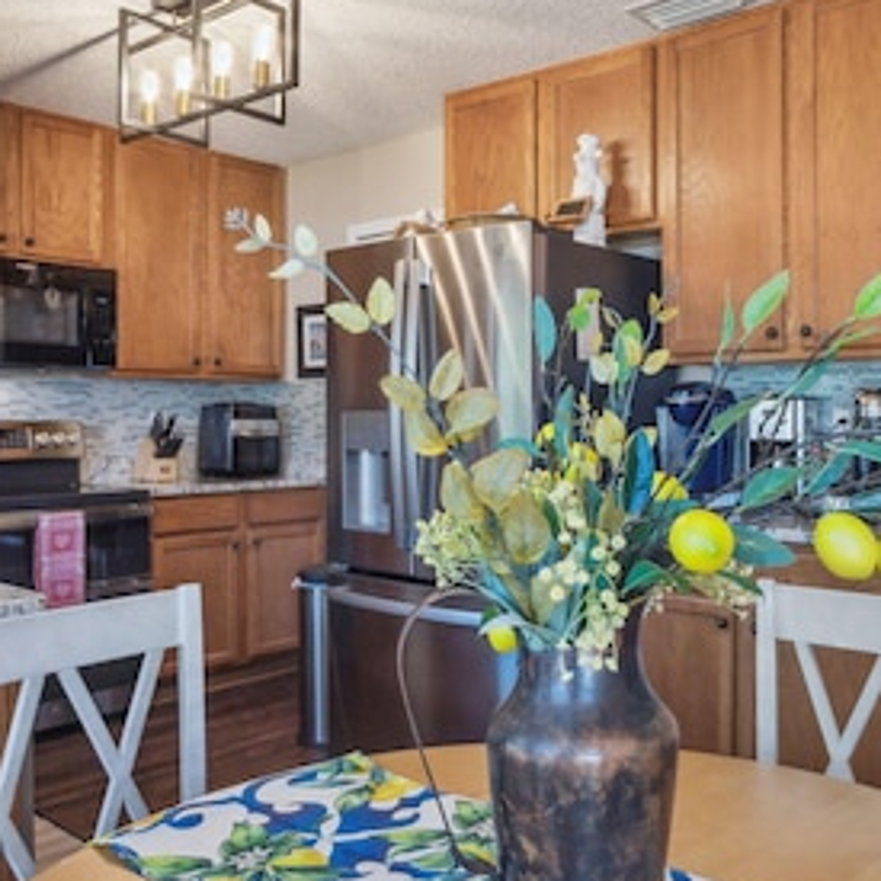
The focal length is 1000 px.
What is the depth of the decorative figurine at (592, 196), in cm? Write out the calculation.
Endpoints: (592, 132), (589, 244)
True size ≈ 35.8 cm
Apparent size = √((592 - 589)² + (244 - 132)²) = 112 px
Distance from the camera = focal length × true size / apparent size = 1000 × 35.8 / 112 = 319.6 cm
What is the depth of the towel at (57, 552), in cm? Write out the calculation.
Endpoints: (59, 511), (58, 607)
True size ≈ 34.8 cm
Apparent size = √((59 - 58)² + (607 - 511)²) = 96 px
Distance from the camera = focal length × true size / apparent size = 1000 × 34.8 / 96 = 362.5 cm
